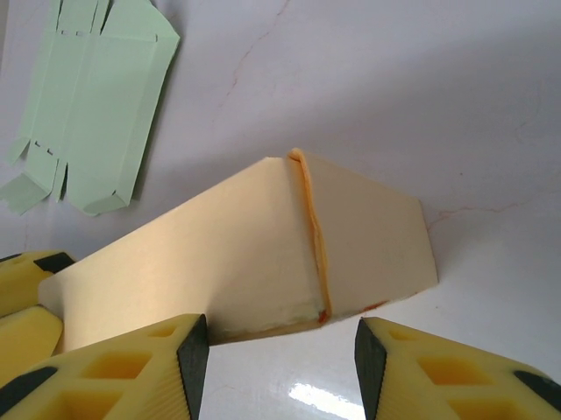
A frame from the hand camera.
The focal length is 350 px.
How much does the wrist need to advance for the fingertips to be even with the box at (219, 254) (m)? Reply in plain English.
The remaining forward travel before the fingers are even with the box at (219, 254) is 0.009 metres.
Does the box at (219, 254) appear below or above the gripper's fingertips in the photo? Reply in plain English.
The box at (219, 254) appears above the gripper's fingertips in the photo.
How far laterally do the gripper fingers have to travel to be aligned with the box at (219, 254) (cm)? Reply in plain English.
The arm's lateral step to align the jaws with the box at (219, 254) is 1.7 centimetres to the left.
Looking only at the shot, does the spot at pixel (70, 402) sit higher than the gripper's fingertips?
No.
